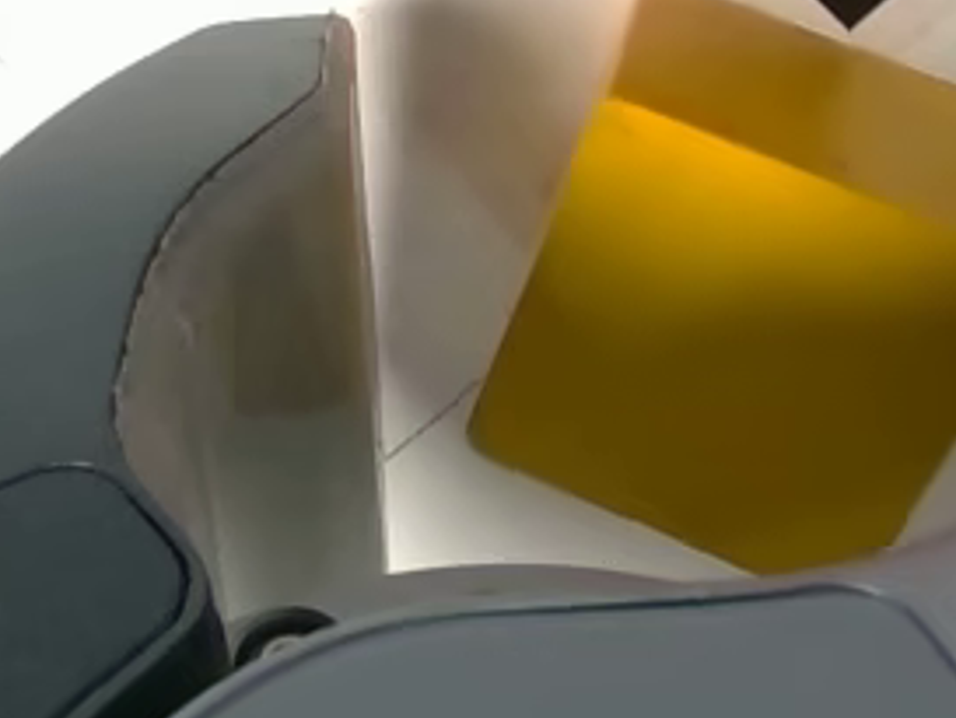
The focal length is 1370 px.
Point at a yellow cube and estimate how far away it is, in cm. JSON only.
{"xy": [758, 330], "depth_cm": 12.0}
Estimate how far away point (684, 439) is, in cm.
12.6
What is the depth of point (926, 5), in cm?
14.4
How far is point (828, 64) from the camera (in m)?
0.14
